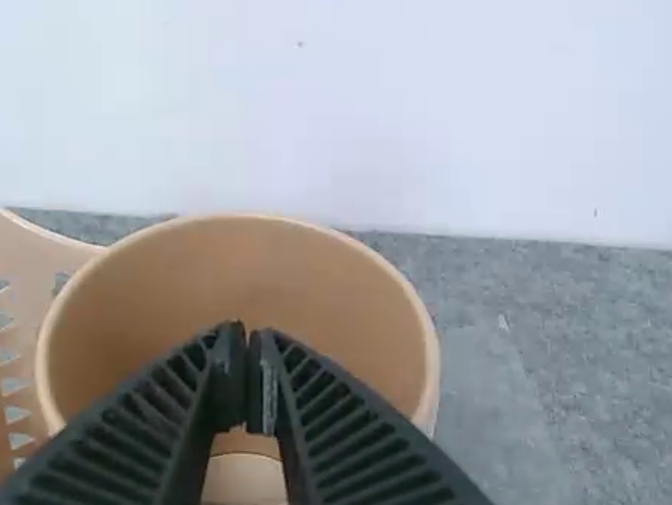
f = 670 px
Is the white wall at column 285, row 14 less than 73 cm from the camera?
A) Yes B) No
A
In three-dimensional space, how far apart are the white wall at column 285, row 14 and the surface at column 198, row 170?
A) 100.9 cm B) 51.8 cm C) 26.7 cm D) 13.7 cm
D
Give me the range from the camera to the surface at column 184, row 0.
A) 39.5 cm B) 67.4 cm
A
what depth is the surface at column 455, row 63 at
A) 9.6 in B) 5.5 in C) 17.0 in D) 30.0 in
C
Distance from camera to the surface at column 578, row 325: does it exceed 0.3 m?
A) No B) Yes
B
